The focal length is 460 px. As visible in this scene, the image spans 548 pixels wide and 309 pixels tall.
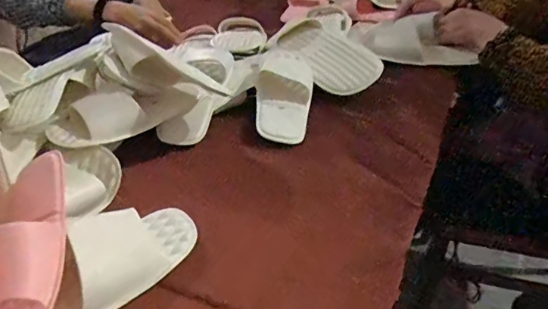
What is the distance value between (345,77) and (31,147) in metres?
0.503

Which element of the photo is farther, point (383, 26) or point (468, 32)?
point (383, 26)

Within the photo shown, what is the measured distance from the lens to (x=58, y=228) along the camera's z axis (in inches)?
18.47

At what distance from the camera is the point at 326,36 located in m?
0.892

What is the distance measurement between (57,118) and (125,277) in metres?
0.318

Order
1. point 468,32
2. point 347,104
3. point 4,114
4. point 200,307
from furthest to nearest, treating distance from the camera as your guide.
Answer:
point 468,32 > point 347,104 > point 4,114 > point 200,307

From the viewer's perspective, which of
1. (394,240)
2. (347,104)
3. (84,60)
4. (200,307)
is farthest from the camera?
(347,104)

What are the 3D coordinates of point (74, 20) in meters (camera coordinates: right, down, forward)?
(-0.459, -0.310, 1.066)

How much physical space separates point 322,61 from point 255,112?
17.8cm

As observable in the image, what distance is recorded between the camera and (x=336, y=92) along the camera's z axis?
80.1 centimetres

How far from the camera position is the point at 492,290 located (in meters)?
1.113

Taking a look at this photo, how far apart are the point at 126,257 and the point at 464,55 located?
0.734 metres

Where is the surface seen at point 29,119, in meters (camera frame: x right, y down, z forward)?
(-0.329, -0.047, 0.621)

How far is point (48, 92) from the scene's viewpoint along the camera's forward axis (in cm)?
64.2

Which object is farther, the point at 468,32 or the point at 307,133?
the point at 468,32

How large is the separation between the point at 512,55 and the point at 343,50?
294 mm

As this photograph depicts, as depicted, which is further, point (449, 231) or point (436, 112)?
point (449, 231)

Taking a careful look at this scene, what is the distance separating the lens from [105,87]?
750 millimetres

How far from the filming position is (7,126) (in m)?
0.614

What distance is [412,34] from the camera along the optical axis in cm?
94.9

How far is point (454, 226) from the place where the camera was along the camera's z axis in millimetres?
1038

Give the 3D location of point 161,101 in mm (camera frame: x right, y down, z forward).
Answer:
(-175, -83, 719)

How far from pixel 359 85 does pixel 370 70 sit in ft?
0.110
